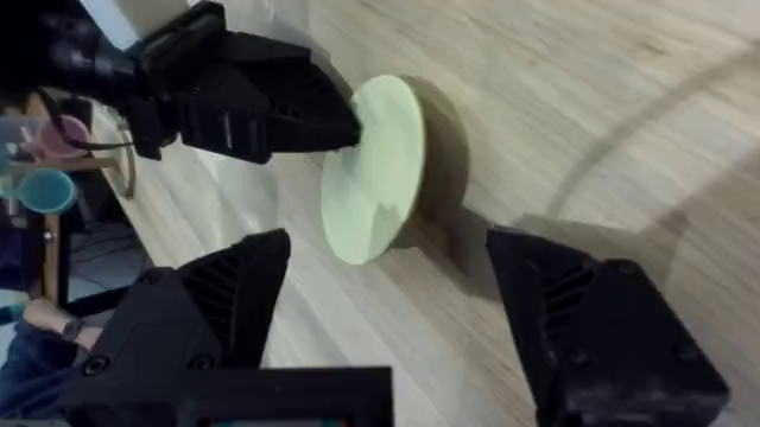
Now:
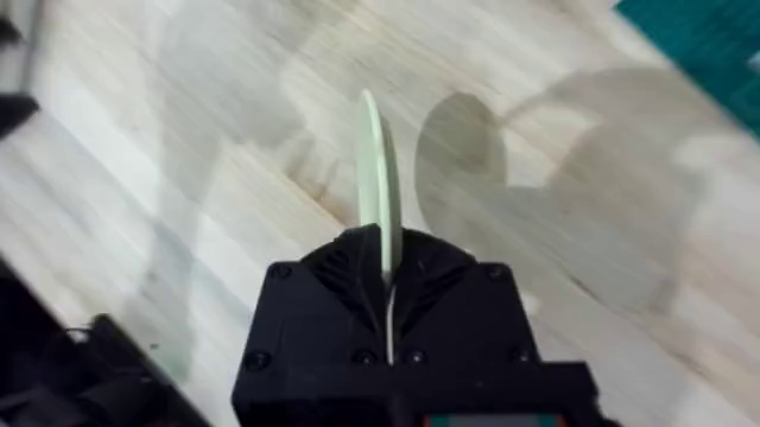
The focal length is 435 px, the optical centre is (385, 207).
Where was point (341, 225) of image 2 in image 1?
[454, 269]
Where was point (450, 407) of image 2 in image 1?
on the gripper
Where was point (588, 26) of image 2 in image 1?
out of view
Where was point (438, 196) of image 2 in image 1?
[617, 237]
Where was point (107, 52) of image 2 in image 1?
hidden
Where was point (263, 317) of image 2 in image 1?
on the gripper
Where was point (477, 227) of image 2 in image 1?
[698, 300]
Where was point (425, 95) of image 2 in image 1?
[595, 60]
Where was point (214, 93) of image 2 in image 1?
hidden
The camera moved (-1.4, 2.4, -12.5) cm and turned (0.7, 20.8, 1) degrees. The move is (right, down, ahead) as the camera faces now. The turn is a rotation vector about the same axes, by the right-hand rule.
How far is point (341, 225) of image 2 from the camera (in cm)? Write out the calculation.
In image 1: (454, 269)
Lens distortion: small
Without the rotation = (454, 269) rotated by (-0.7, -20.8, -1) degrees = (295, 275)
Parallax in y = 275 - 225 = 50 px
Pixels from centre = 275 - 207 = 68 px
Depth = (focal length * move down - pixels from centre * move ahead) / parallax = (435 * 2.4 - 68 * (-12.5)) / 50 = (1044 - (-850)) / 50 = 1894 / 50 = 37.9 cm
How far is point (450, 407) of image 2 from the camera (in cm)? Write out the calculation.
In image 1: it moves with the camera, so can't triangulate
Estimated depth ~ 9.8 cm
